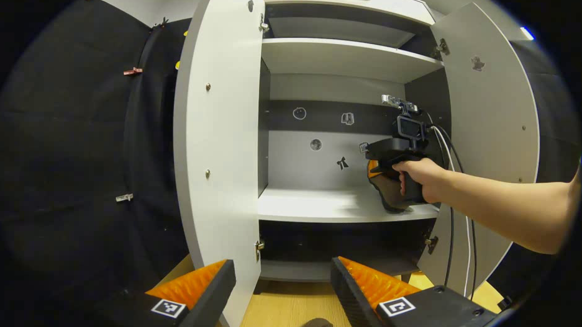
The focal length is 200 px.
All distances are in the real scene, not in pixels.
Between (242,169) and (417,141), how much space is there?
1.055 feet

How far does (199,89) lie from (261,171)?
402mm

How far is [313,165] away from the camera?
68.9 centimetres

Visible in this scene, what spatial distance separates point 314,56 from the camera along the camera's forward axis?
1.579 feet

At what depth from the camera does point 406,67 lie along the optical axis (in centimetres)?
45.8

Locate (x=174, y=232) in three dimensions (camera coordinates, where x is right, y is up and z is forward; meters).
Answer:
(-0.616, -0.412, 0.861)

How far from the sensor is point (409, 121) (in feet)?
1.067

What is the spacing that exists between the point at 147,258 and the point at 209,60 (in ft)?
3.882

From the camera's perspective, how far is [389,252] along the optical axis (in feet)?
1.709

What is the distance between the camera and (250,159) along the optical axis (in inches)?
14.06

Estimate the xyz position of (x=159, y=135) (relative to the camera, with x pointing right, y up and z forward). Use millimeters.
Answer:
(-640, 162, 814)

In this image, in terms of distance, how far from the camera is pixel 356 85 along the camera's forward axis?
2.103ft

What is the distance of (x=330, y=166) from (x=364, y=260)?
37.5 cm

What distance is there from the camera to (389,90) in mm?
636

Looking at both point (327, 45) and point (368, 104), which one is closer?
point (327, 45)

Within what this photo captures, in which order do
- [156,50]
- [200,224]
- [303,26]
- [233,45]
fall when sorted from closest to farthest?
[200,224] < [233,45] < [303,26] < [156,50]

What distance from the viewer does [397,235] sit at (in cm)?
60.0

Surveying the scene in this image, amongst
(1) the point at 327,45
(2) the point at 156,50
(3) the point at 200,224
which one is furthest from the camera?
(2) the point at 156,50

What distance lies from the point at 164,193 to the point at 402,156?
0.995 metres

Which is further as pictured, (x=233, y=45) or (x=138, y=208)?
(x=138, y=208)

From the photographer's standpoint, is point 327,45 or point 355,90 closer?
point 327,45

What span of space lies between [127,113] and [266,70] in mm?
774

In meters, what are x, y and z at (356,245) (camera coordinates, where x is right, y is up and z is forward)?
(0.221, -0.305, 0.580)
